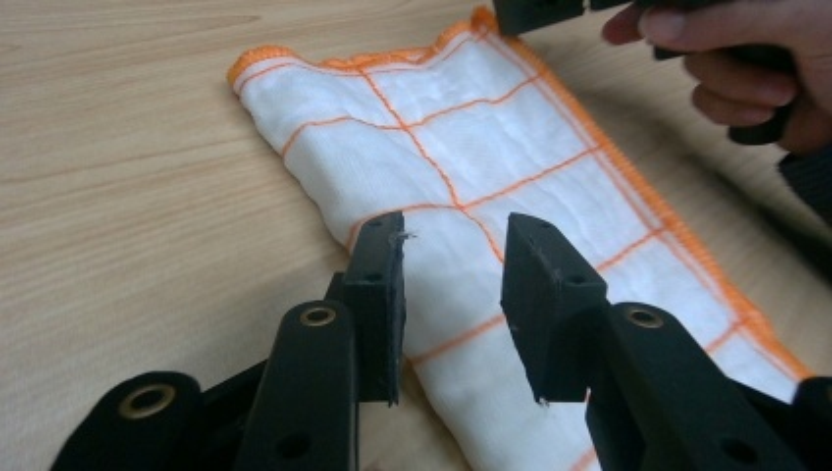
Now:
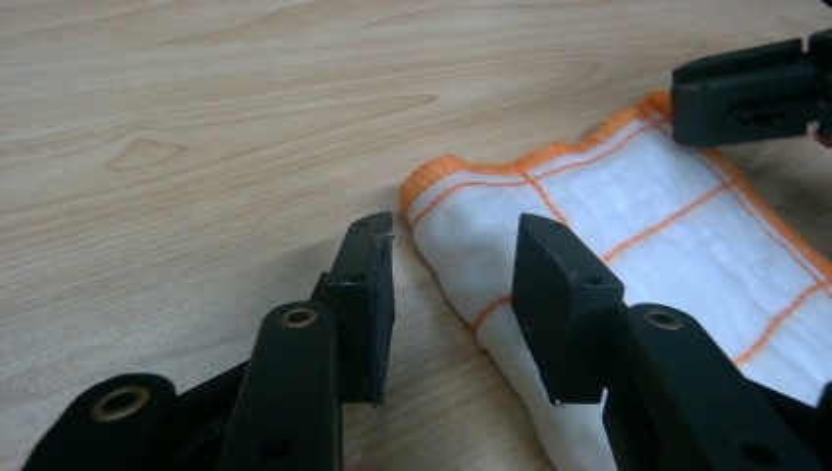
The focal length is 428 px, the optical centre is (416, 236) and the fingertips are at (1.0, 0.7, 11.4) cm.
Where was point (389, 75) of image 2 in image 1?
[216, 1]
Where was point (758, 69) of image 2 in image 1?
out of view
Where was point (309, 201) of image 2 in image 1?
[137, 86]
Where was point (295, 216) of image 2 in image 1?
[127, 96]
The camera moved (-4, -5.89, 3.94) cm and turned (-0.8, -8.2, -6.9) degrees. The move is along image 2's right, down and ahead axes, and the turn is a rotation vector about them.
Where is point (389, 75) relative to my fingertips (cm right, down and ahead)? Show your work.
Same point in image 1: (216, 1)
Lens distortion: small
Without the rotation = (216, 1) rotated by (0.8, 8.2, 6.9) degrees = (313, -13)
Parallax in y = -13 - 75 = -88 px
Pixels from centre = -13 - 236 = -249 px
Depth = (focal length * move down - pixels from centre * move ahead) / parallax = (428 * (-5.89) - (-249) * 3.94) / (-88) = (-2520.92 - (-981.06)) / (-88) = -1539.86 / (-88) = 17.5 cm
Right of the camera = (x - centre x) * depth / focal length = (389 - 416) * 17.5 / 428 = -1.1 cm
Down from the camera = (y - centre y) * depth / focal length = (75 - 236) * 17.5 / 428 = -6.6 cm
From the fingertips = (right, down, depth) - fingertips = (-1.1, -6.6, 17.5) - (1.0, 0.7, 11.4) = (-2.1, -7.3, 6.1) cm
Between the fingers? no
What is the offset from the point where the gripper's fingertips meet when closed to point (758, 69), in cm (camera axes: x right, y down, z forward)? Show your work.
Same point in image 1: out of view, so can't triangulate
Depth by eye ~ 15.4 cm
Right of the camera ~ 12.5 cm
Down from the camera ~ -6.1 cm
From the fingertips = (right, down, depth) - fingertips = (12.5, -6.1, 15.4) - (1.0, 0.7, 11.4) = (11.5, -6.8, 4.0) cm
Between the fingers? no
